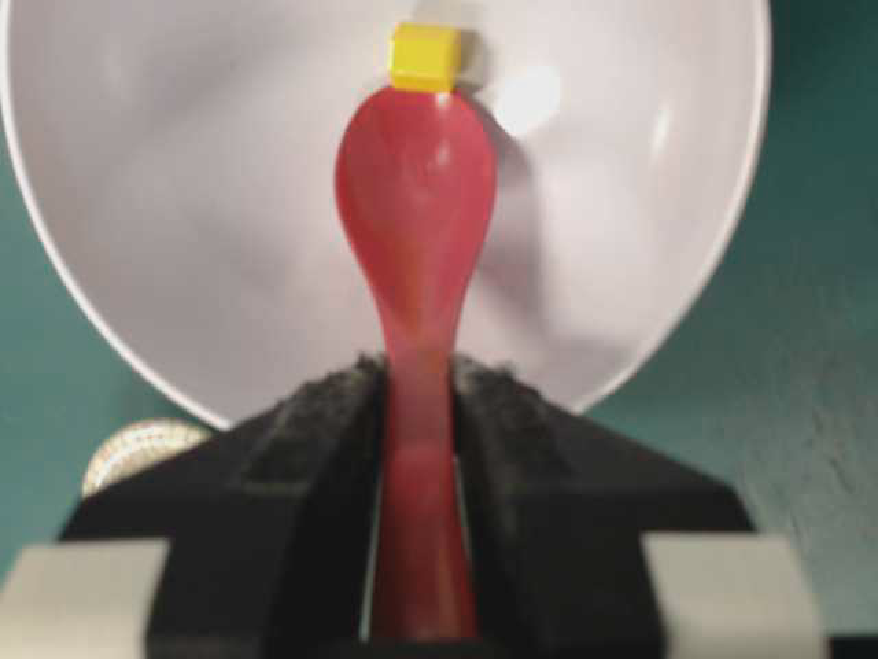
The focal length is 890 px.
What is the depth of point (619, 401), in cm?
24.8
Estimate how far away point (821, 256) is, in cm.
22.6
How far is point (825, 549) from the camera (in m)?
0.24
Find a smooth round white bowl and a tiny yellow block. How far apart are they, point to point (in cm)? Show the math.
Smooth round white bowl: at (174, 126), depth ≈ 22.0 cm
Tiny yellow block: at (425, 51), depth ≈ 20.6 cm
Difference across the image ≈ 6.4 cm
Depth difference = 22.0 - 20.6 = 1.4 cm
Straight-line distance = sqrt(difference across the image^2 + depth difference^2) = sqrt(6.4^2 + 1.4^2) = 6.6 cm
